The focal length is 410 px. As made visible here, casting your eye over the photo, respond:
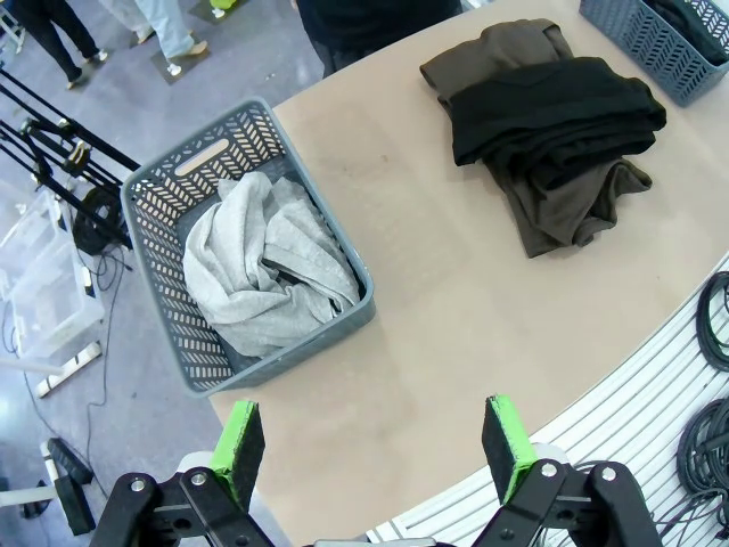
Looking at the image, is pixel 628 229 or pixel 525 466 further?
pixel 628 229

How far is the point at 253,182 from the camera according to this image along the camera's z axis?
0.481m

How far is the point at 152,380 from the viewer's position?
1.481m

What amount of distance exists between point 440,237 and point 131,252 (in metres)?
1.589

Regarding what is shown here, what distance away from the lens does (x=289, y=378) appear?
19.94 inches

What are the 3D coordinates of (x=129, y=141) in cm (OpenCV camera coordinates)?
(-121.4, -69.7, 181.6)

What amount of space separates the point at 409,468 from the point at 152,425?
4.549ft

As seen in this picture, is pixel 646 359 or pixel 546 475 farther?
pixel 646 359

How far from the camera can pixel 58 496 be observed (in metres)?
1.326

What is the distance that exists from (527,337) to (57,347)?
200.1 cm

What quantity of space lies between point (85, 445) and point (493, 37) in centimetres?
205.5

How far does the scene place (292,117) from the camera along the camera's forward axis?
0.608m

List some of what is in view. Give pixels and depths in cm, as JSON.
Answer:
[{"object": "pale grey-blue garment", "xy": [264, 266], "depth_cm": 47.6}]

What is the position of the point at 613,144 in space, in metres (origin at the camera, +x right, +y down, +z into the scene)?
(0.296, -0.157, 0.408)

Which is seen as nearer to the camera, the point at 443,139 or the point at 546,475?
the point at 546,475

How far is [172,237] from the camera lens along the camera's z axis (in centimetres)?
55.4

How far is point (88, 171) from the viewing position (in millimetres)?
1032

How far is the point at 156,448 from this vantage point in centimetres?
141.2
